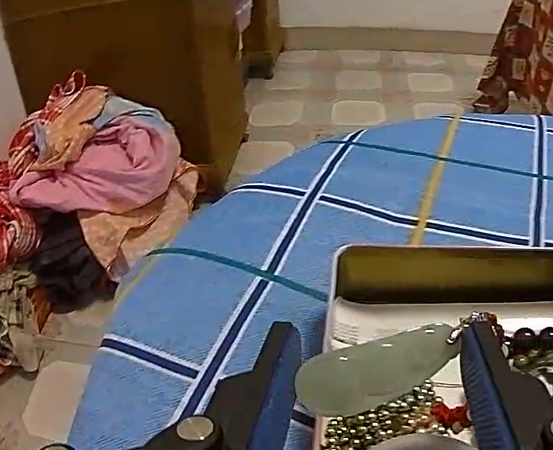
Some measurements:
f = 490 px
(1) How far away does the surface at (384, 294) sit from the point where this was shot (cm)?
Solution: 26.7 cm
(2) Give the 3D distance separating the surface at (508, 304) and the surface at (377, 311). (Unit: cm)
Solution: 7.6 cm
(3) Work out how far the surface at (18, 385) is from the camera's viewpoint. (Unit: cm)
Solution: 93.4 cm
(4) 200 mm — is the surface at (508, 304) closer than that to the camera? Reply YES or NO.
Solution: NO
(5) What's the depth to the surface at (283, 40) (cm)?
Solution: 216.1 cm
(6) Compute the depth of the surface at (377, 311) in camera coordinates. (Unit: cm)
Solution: 26.5 cm
